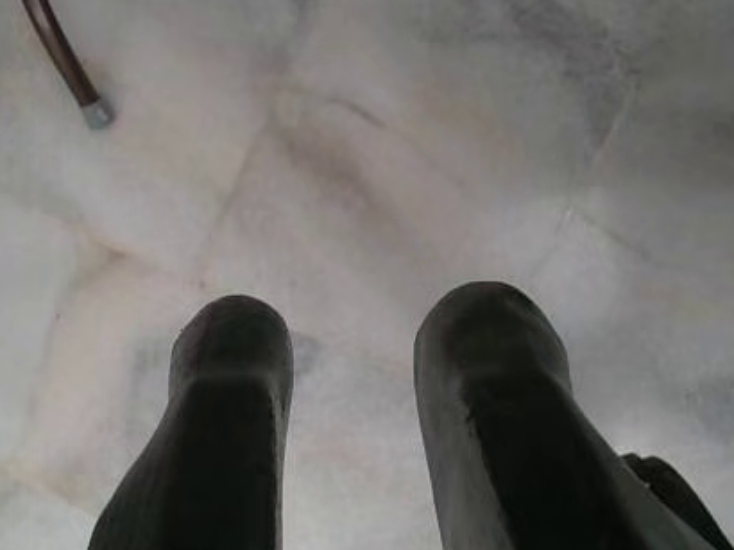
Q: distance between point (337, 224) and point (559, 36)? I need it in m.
Roughly 0.230 m
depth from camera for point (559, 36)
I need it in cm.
Roughly 61.0 cm
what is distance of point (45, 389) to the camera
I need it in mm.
Roughly 661 mm
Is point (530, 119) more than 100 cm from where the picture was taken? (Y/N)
N
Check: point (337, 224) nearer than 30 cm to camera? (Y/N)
N
